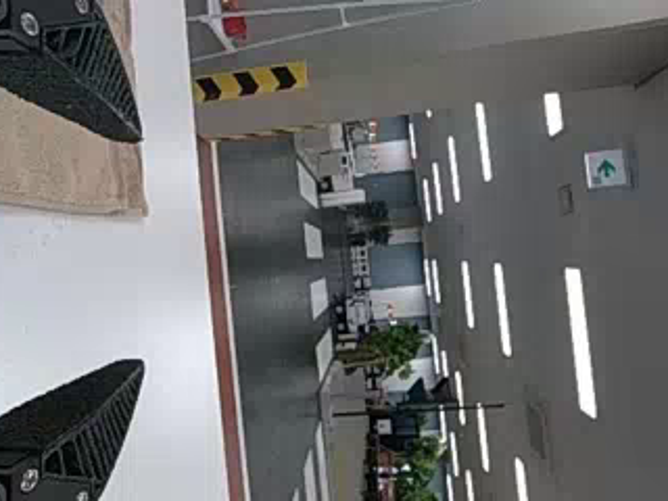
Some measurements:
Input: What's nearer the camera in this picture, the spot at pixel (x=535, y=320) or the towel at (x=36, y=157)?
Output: The towel at (x=36, y=157).
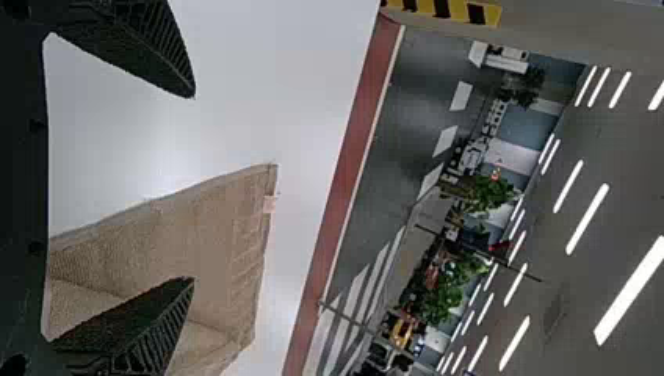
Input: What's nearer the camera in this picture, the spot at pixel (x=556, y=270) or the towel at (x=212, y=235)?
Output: The towel at (x=212, y=235).
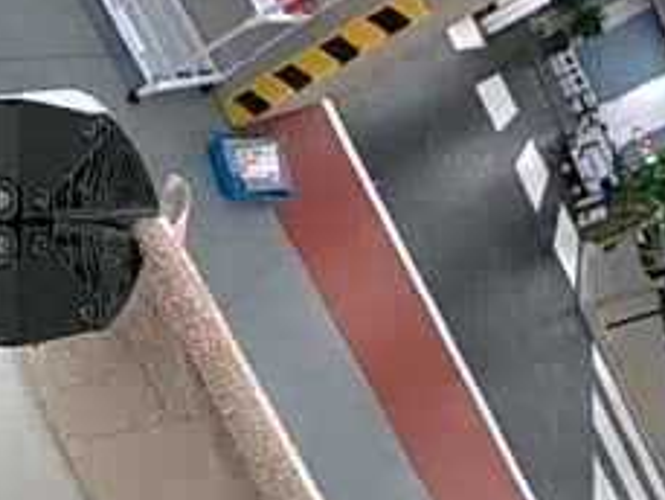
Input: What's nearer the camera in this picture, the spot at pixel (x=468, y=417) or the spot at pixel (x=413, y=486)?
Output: The spot at pixel (x=413, y=486).
